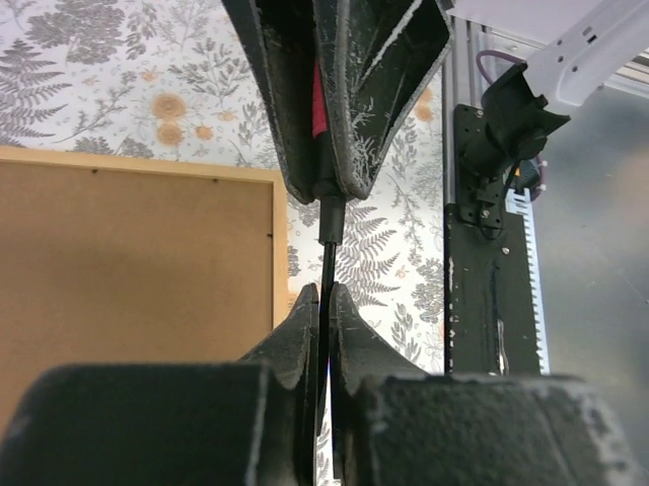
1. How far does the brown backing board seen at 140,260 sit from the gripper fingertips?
around 30.8 cm
